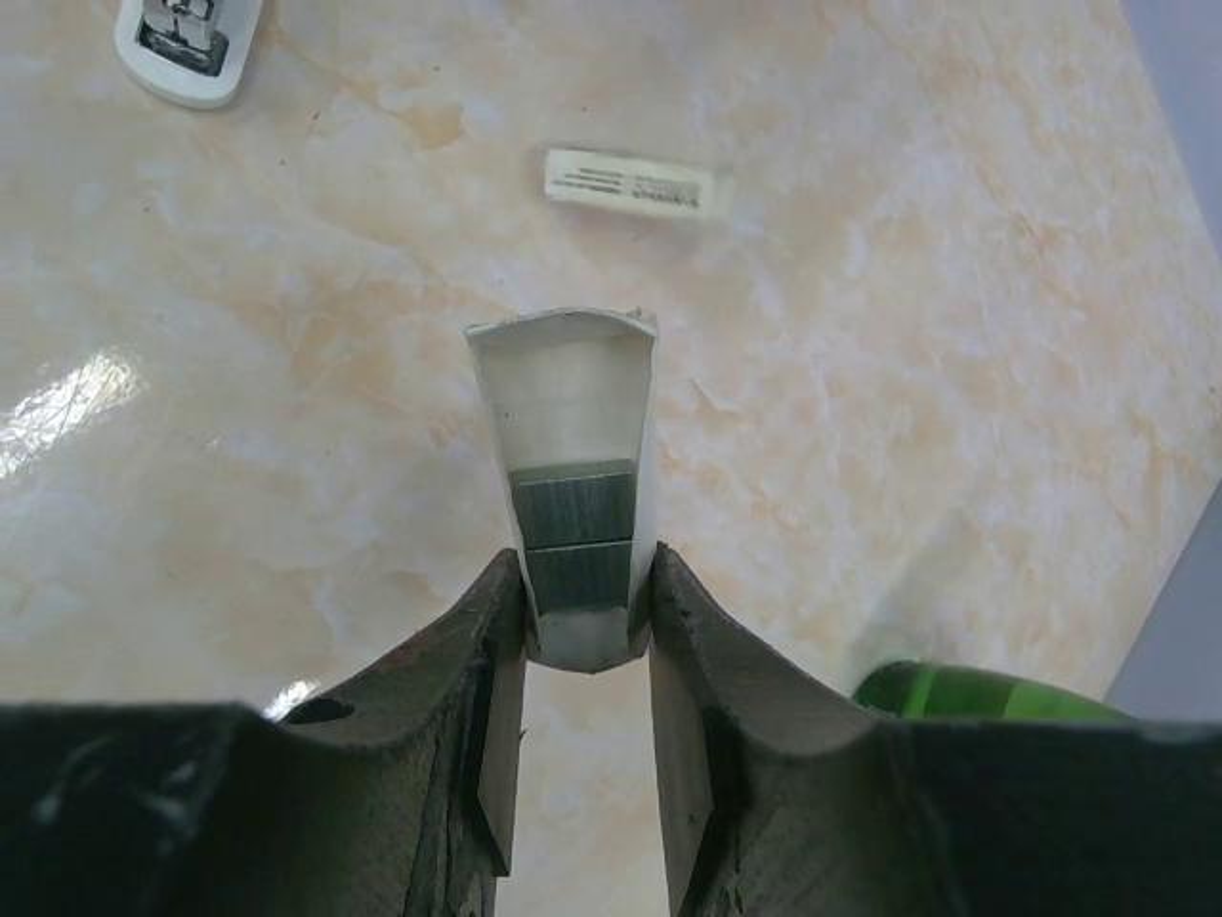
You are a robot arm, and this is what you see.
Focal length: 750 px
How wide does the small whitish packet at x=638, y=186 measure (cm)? 2.1 centimeters.
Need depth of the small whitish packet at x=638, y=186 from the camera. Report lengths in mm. 275 millimeters.
